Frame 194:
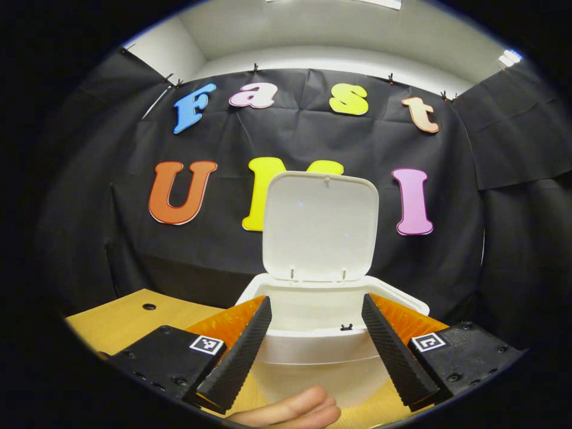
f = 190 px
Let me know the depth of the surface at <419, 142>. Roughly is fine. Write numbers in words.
Six hundred forty-three millimetres
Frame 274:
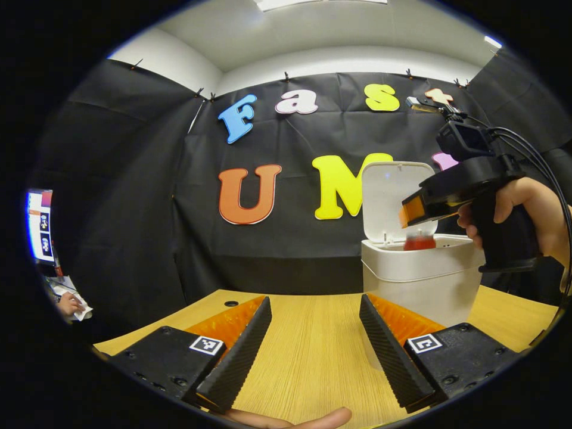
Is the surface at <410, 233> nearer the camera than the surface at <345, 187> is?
Yes
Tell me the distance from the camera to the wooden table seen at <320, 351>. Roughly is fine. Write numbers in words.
Three hundred seven millimetres
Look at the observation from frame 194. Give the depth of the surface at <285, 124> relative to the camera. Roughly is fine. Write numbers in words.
Six hundred eighty-seven millimetres
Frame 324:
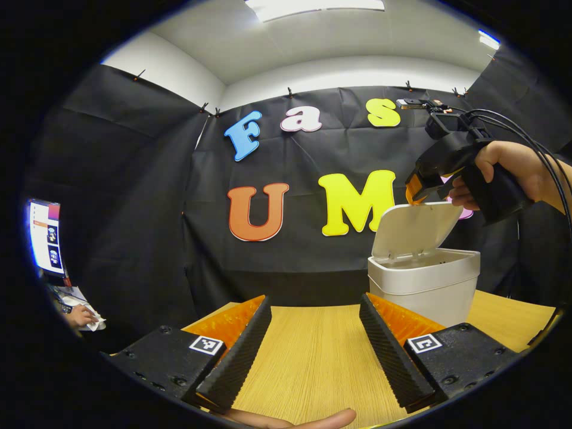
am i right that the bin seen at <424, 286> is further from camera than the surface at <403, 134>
No
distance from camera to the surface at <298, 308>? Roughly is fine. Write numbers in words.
Six hundred seventy-one millimetres
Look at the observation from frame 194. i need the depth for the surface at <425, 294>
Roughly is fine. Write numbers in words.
Five hundred thirty-one millimetres
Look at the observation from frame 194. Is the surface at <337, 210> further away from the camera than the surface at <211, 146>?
No
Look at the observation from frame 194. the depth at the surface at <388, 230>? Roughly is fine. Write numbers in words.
Six hundred twenty-four millimetres
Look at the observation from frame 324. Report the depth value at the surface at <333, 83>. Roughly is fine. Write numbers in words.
Nine hundred twenty-nine millimetres
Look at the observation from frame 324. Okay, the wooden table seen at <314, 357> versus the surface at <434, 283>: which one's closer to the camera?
The surface at <434, 283>
